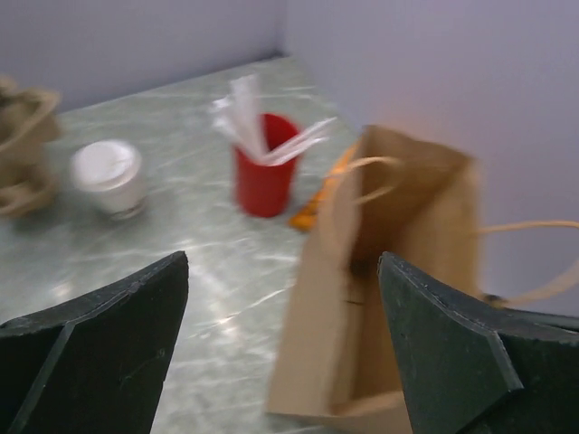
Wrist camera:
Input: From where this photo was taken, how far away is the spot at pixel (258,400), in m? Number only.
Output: 0.498
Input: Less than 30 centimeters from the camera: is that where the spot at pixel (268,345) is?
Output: no
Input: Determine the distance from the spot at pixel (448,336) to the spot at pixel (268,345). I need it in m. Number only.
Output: 0.491
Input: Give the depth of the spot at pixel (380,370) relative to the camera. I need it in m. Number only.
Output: 0.469
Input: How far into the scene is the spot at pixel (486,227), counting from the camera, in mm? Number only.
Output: 594
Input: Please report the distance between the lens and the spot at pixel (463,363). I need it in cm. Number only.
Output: 7.3
